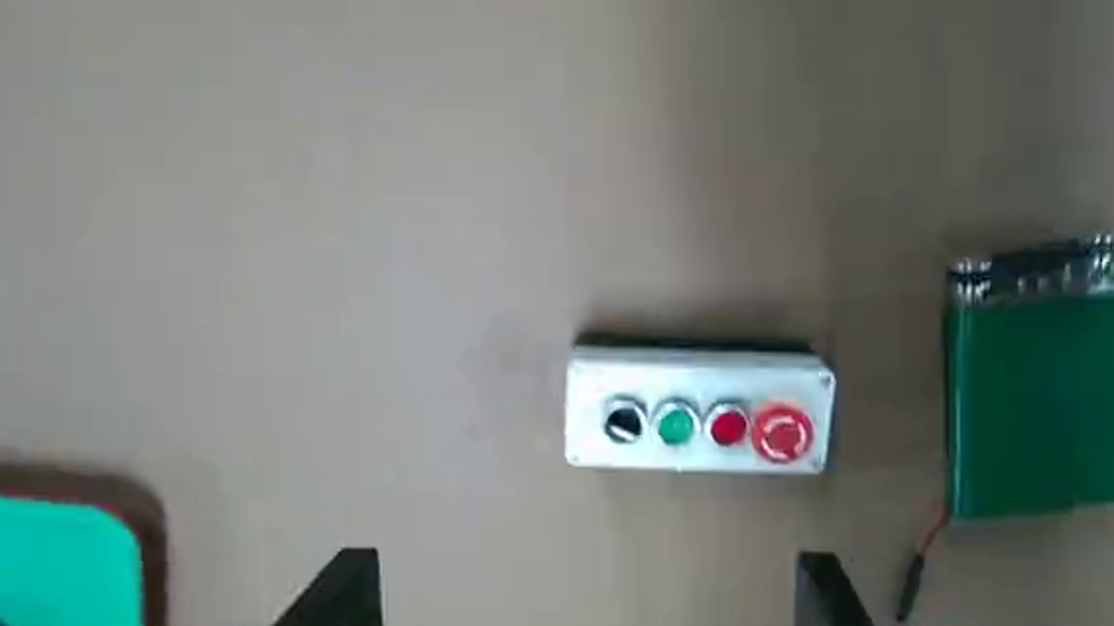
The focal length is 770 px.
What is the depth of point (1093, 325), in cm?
48.7
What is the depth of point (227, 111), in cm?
49.5
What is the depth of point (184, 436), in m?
0.55
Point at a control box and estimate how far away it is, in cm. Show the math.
Location: (699, 414)
Edges: (568, 399), (831, 414)
Apparent size = √((831 − 568)² + (414 − 399)²) = 263 px
True size ≈ 16.9 cm
Depth = focal length × true size ÷ apparent size = 770 × 16.9 ÷ 263 = 49.5 cm
